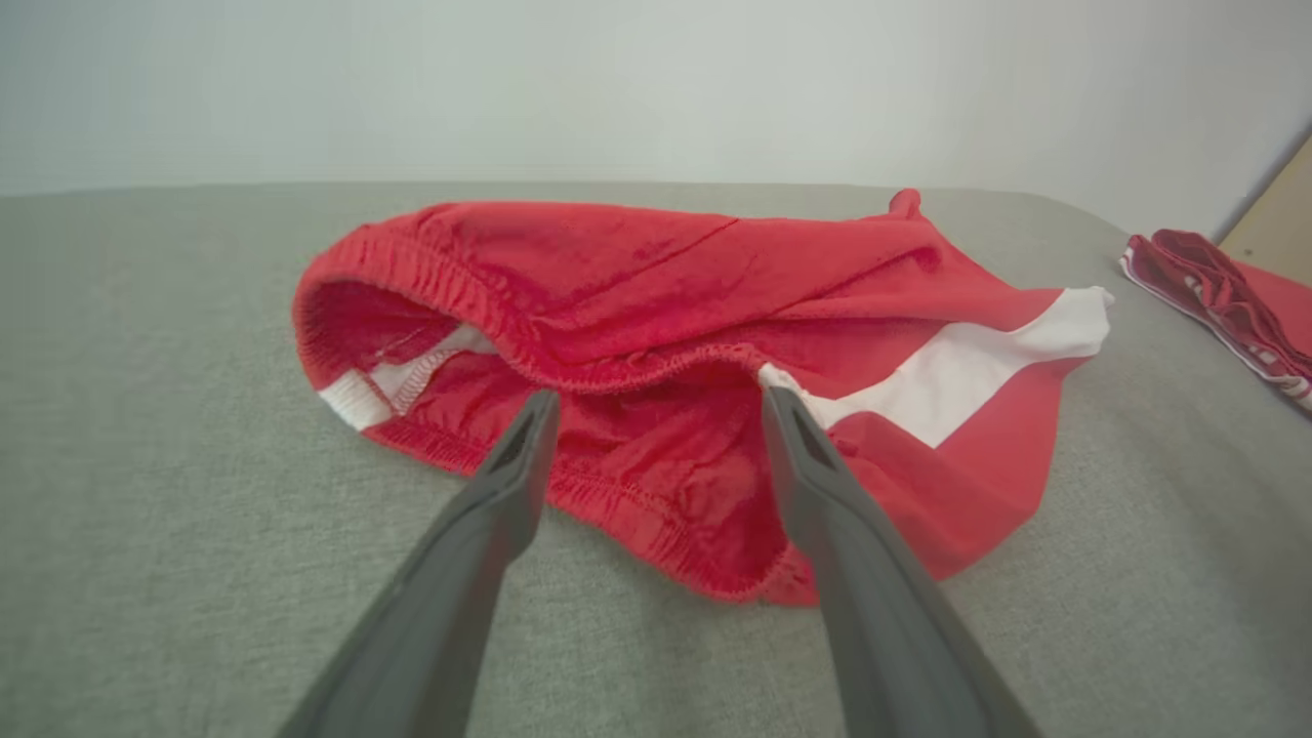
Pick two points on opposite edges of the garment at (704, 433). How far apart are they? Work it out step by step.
Real span ≈ 12.6 cm
Edges: (699, 214), (709, 595)
Apparent span = √((709 − 699)² + (595 − 214)²) = 381 px
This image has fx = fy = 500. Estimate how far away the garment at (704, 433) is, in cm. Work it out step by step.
Distance = focal length × real span / apparent span = 500 × 12.6 / 381 = 16.5 cm
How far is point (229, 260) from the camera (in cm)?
23.3
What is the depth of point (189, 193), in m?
0.287
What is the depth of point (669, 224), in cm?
17.2
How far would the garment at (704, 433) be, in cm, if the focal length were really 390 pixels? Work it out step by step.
Distance = focal length × real span / apparent span = 390 × 12.6 / 381 = 12.9 cm
